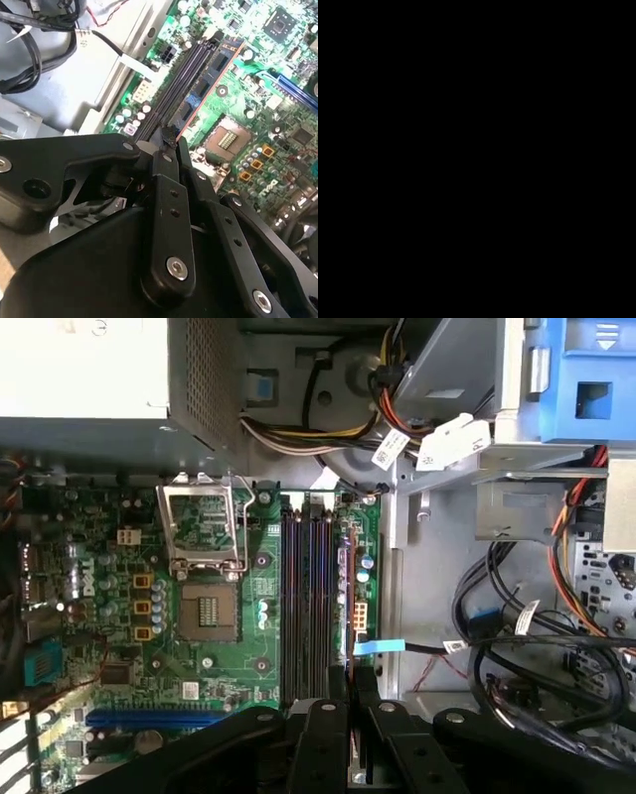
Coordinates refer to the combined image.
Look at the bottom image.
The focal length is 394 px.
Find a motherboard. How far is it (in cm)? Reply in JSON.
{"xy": [129, 614], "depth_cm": 27.5}
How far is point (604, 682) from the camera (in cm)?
25.5
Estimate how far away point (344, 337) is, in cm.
26.8
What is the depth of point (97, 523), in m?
0.269
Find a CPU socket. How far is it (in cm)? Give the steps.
Pixel: (208, 611)
Endpoints: (180, 612), (237, 612)
Size in pixels = 237 − 180 = 57 px
Actual size ≈ 3.9 cm
Depth = focal length × actual size / size in pixels = 394 × 3.9 / 57 = 27.0 cm
